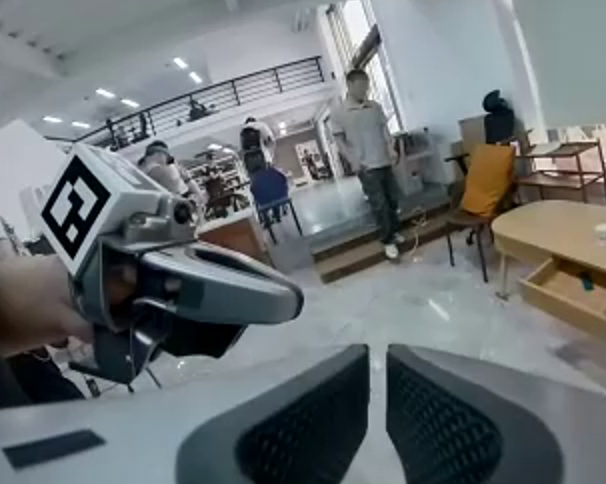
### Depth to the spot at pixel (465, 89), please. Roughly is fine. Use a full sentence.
The distance between the camera and the spot at pixel (465, 89) comes out to 2.5 meters.

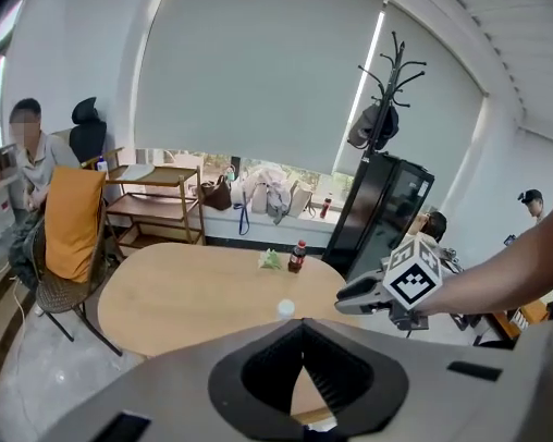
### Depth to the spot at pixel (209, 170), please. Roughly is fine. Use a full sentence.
The distance between the camera and the spot at pixel (209, 170) comes out to 1.5 meters.

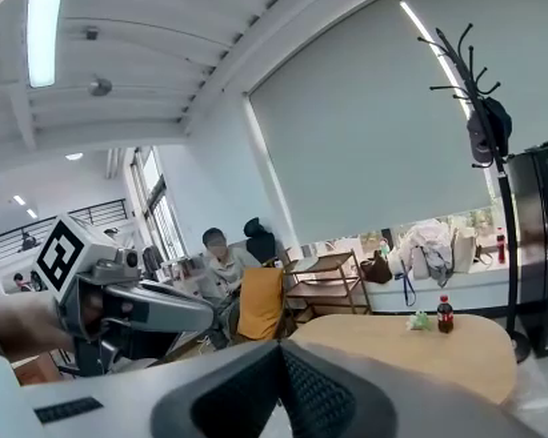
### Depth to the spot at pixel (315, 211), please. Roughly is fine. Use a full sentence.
The distance between the camera and the spot at pixel (315, 211) comes out to 2.0 meters.

